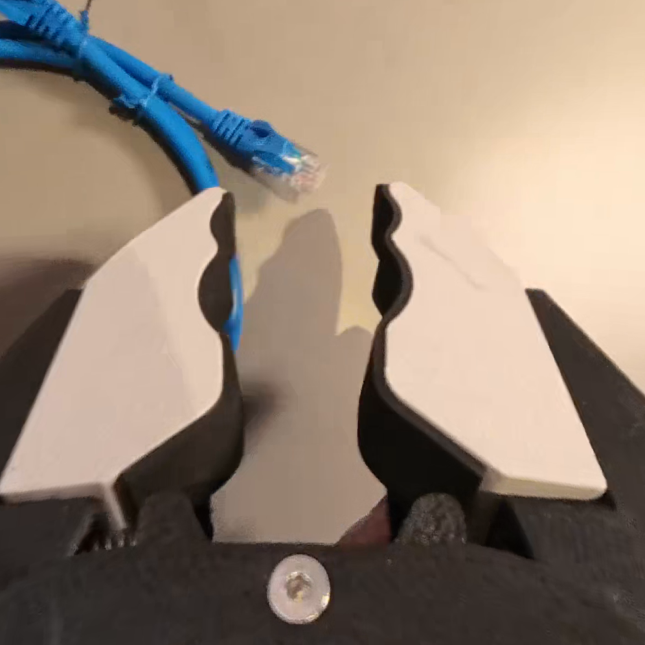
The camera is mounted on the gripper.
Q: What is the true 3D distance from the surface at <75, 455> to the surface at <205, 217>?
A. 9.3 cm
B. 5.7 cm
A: B
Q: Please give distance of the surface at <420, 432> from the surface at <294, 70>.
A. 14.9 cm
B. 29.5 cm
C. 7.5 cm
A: A
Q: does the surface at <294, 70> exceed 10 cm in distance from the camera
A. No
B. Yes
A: B
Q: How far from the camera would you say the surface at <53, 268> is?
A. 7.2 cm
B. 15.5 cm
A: B
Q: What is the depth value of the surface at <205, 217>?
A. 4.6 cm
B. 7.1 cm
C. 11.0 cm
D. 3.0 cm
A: C
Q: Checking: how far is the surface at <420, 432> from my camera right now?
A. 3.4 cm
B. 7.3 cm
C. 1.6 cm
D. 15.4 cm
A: B
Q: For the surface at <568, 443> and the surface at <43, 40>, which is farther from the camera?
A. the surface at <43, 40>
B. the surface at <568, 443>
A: A
